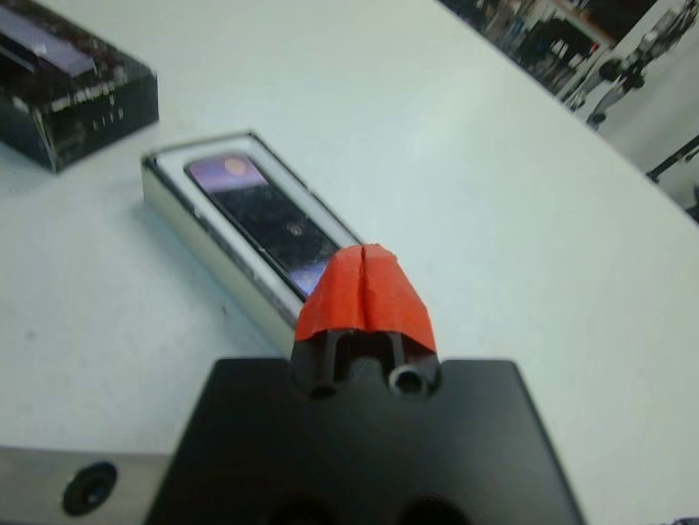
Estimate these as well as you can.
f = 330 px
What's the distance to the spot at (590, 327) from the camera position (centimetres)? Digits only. 19.6
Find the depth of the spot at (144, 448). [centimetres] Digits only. 8.6
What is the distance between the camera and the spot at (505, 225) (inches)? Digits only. 9.0
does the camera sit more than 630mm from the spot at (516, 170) Nope
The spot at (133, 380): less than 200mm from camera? Yep
